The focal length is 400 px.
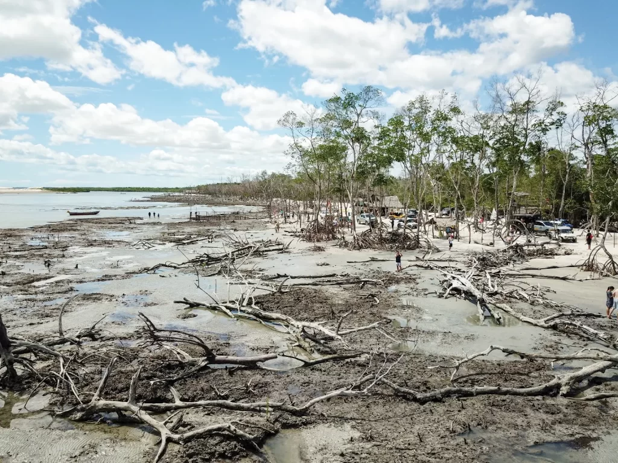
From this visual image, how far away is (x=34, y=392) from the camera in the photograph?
7121mm

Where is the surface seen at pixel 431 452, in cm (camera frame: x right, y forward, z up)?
(183, 594, -330)

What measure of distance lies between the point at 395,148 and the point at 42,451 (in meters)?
28.6

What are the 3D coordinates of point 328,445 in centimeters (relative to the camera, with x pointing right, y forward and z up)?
(31, 623, -335)

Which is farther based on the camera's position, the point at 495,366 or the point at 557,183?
the point at 557,183

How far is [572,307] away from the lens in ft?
45.3

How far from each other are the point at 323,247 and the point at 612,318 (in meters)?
18.8

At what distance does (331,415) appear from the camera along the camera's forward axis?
7.04 metres

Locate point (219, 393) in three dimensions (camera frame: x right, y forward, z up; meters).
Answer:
(-1.66, 7.39, -3.02)

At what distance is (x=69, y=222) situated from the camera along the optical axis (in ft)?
175

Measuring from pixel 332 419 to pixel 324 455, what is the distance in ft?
3.08

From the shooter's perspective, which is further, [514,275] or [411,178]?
[411,178]

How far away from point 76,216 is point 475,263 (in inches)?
2560

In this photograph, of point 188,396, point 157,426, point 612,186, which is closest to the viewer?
point 157,426

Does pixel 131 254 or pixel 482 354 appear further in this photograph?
pixel 131 254

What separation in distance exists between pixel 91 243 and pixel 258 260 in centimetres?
1686

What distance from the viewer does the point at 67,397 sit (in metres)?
7.45

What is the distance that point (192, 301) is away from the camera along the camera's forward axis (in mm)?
14461

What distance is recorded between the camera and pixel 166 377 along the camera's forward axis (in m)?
8.27

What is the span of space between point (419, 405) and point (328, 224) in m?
26.3

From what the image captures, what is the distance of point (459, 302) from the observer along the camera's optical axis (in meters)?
14.8

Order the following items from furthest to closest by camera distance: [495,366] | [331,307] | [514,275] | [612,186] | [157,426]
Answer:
[612,186], [514,275], [331,307], [495,366], [157,426]

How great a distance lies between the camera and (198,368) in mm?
8555
